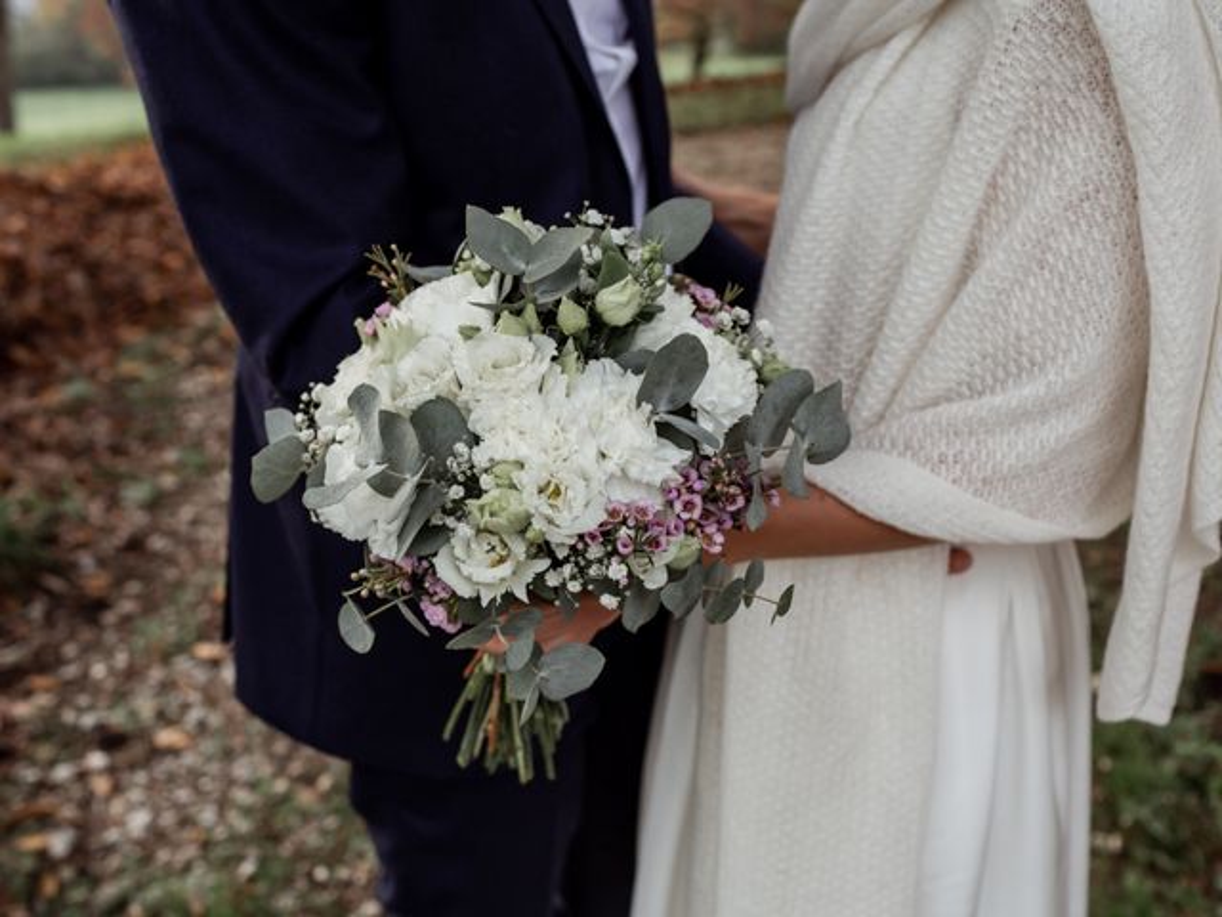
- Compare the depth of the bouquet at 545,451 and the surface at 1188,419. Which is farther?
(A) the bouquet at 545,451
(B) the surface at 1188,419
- (B)
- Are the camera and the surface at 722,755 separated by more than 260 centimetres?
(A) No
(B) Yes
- (A)
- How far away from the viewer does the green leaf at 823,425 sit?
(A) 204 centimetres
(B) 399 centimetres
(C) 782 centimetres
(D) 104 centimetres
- (D)
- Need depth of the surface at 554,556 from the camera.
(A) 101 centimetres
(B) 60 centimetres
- (A)
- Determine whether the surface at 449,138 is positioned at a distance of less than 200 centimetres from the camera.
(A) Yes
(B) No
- (A)
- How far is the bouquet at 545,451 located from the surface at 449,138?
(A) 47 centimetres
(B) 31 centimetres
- (B)
